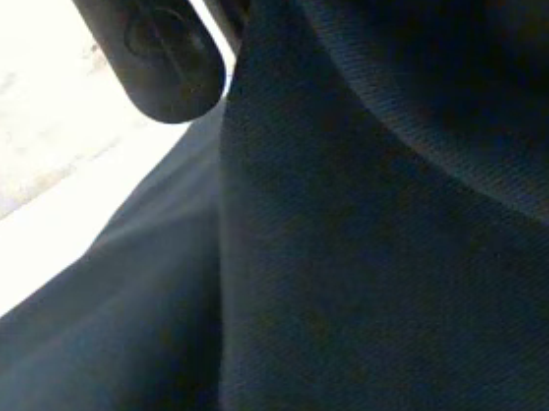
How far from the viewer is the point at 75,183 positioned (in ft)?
1.966

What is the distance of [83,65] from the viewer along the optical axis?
2.040ft

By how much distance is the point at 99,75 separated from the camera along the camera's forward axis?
24.78 inches

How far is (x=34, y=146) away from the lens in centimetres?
61.0

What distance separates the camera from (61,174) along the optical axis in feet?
2.045

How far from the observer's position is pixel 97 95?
63.0 cm

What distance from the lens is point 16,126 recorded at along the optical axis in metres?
0.601
